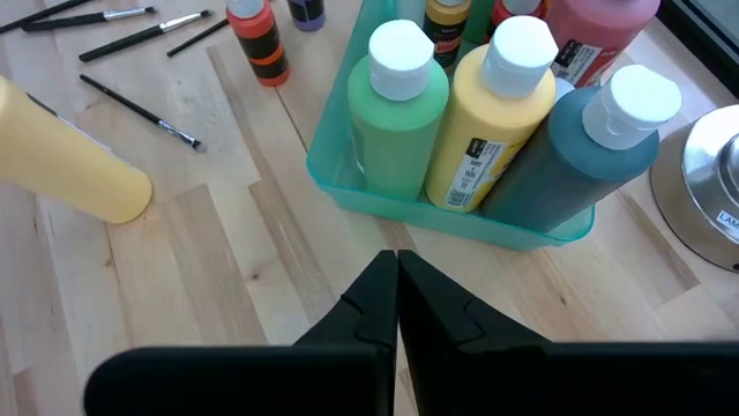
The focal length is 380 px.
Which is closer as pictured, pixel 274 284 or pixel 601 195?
pixel 601 195

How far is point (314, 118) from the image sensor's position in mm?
333

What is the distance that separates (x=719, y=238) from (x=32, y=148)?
440 millimetres

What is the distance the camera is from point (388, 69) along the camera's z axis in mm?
151

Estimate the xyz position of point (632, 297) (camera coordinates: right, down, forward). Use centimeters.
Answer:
(19.6, 6.9, 27.5)

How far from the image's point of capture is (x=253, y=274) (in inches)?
11.37

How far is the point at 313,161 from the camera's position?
257 mm

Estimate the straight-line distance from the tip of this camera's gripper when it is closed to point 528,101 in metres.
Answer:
0.109

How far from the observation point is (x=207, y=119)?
33.5cm

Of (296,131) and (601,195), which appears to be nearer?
(601,195)

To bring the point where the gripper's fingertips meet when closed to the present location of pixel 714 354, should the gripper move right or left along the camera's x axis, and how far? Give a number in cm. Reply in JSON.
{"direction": "right", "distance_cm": 2.1}

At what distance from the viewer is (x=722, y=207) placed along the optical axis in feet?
0.850

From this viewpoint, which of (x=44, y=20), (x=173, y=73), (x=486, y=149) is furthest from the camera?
(x=44, y=20)

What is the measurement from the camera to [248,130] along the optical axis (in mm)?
331

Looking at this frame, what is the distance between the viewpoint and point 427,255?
0.290 metres

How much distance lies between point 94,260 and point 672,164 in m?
0.460

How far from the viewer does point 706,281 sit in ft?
0.909

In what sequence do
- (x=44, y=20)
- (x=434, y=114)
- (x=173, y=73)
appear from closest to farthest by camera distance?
(x=434, y=114), (x=173, y=73), (x=44, y=20)

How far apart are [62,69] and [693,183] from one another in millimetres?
552

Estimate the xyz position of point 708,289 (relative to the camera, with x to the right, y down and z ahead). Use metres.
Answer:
(0.253, 0.063, 0.275)

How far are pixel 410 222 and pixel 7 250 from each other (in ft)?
1.068

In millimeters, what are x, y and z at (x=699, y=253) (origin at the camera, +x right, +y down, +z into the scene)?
(250, 37, 280)

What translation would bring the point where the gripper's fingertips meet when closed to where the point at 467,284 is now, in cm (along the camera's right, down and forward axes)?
(6.4, 4.2, 17.3)

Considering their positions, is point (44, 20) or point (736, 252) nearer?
point (736, 252)

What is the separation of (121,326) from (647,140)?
0.350m

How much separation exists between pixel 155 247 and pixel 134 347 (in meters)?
0.075

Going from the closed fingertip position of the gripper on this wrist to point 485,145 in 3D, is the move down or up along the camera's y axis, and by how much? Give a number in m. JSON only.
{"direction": "up", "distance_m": 0.049}
